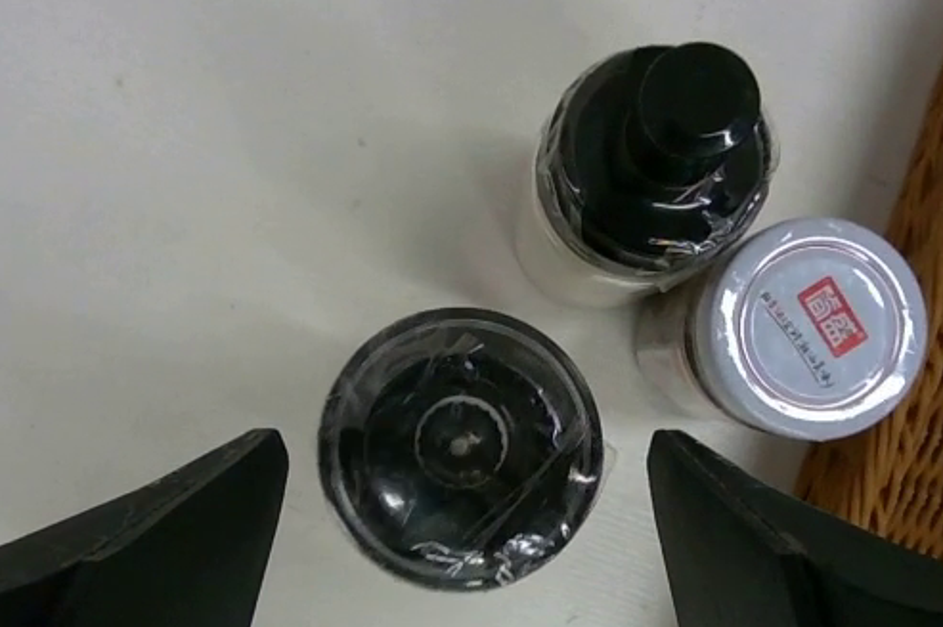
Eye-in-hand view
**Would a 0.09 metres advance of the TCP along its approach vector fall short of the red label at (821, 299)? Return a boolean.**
false

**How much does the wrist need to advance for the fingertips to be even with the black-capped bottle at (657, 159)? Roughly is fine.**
Approx. 6 centimetres.

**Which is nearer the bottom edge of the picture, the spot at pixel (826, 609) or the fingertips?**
The spot at pixel (826, 609).

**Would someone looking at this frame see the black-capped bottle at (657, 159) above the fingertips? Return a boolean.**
True.

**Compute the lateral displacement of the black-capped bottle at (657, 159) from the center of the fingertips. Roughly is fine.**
4 centimetres right.

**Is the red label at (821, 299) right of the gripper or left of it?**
Right.

